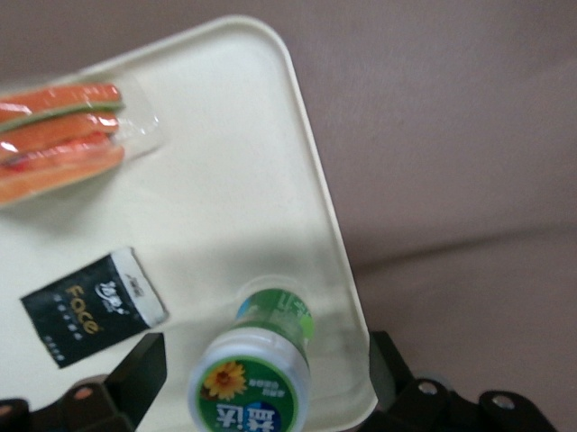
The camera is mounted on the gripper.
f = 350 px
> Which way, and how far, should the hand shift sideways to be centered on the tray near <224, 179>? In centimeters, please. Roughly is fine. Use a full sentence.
The side offset from the fingertips to the tray near <224, 179> works out to 3 cm to the left.
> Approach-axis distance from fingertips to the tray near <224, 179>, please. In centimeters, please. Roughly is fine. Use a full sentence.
For the fingertips to be even with the tray near <224, 179>, the arm must advance 8 cm.
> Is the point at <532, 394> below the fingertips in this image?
Yes.
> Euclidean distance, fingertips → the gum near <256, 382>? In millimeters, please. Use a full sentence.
The distance from the fingertips to the gum near <256, 382> is 21 mm.
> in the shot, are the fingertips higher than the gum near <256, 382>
Yes.
